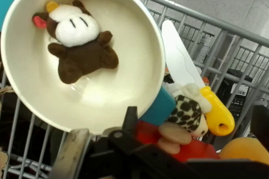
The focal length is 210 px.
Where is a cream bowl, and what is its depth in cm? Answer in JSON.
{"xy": [135, 82], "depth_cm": 21.1}
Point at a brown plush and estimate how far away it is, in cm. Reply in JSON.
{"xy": [86, 58], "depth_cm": 18.7}
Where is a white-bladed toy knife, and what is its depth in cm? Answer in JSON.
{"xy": [180, 53], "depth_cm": 21.1}
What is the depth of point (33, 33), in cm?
18.6
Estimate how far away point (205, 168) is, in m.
0.090
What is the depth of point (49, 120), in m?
0.176
